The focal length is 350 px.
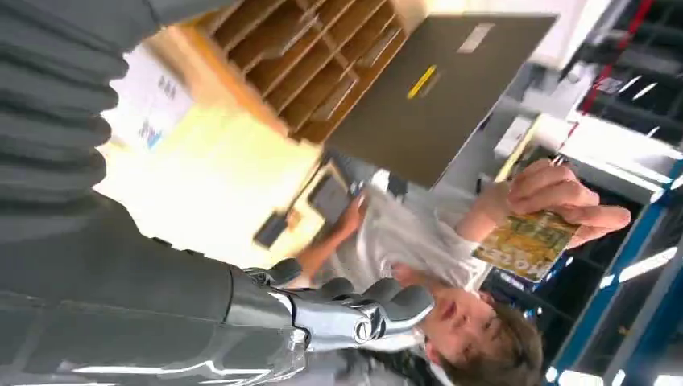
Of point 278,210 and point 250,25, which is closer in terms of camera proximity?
point 250,25

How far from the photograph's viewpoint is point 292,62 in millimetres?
380

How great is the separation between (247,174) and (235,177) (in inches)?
0.91

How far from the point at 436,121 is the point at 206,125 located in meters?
0.337

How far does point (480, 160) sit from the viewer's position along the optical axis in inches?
106.33

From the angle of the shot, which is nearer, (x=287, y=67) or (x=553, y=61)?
(x=287, y=67)

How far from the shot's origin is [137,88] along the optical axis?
34.1 cm

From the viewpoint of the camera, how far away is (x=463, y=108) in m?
0.535

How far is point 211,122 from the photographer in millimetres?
441

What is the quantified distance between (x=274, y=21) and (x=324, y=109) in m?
0.108

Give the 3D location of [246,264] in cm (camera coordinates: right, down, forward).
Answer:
(-18.4, 13.3, 67.3)

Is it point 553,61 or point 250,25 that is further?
point 553,61

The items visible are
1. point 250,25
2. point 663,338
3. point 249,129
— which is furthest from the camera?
point 663,338

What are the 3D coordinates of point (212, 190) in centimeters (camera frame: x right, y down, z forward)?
(-18.7, -0.8, 50.2)

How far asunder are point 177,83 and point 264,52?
10.4 centimetres

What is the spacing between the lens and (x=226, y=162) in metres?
0.496

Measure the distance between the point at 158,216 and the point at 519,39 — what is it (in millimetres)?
604

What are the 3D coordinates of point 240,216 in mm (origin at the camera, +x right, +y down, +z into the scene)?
(-171, 36, 586)

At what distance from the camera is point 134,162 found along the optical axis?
15.33 inches

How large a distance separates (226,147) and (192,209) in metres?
0.101

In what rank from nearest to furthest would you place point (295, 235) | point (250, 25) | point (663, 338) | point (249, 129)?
point (250, 25)
point (249, 129)
point (295, 235)
point (663, 338)

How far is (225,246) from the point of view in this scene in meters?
0.596

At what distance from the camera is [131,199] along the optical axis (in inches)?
16.14
